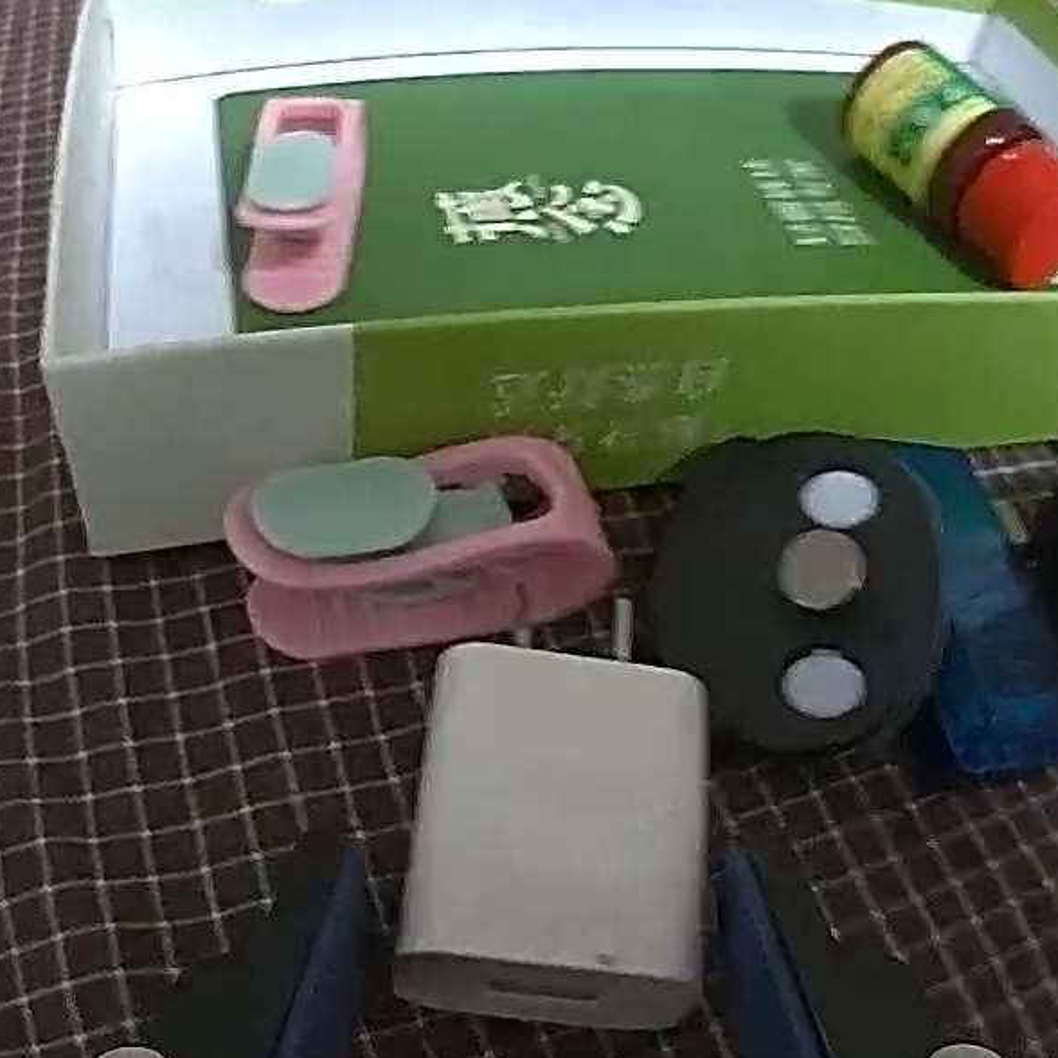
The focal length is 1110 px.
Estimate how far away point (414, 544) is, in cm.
13.5
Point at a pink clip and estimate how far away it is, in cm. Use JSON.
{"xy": [301, 227], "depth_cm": 16.6}
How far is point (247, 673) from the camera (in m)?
0.142
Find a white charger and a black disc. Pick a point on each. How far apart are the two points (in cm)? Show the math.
White charger: pixel (558, 848), depth ≈ 11.4 cm
Black disc: pixel (801, 596), depth ≈ 13.8 cm
Difference across the image ≈ 4.1 cm
Depth difference = 13.8 - 11.4 = 2.4 cm
Total distance = √(difference across the image² + depth difference²) = √(4.1² + 2.4²) = 4.8 cm
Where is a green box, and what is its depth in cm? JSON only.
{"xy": [828, 389], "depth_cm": 15.8}
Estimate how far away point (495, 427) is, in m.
0.146
